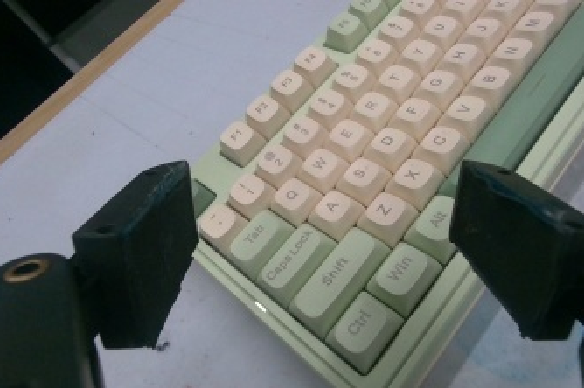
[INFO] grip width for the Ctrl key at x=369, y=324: 17 mm.
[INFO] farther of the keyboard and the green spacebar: The keyboard.
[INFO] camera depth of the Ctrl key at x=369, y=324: 125 mm.
